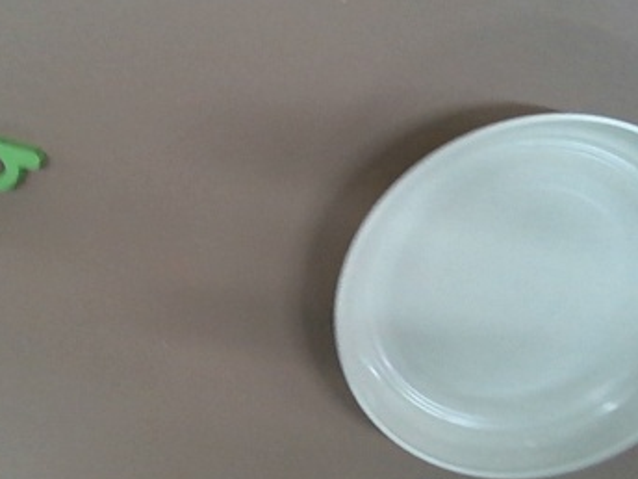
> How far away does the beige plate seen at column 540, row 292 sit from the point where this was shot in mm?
383 mm
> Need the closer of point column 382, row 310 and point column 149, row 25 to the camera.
point column 149, row 25
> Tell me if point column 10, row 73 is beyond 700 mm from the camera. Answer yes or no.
no
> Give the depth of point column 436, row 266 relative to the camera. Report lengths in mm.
372 mm
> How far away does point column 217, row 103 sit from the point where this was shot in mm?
338 mm
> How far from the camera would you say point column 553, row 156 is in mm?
353 mm
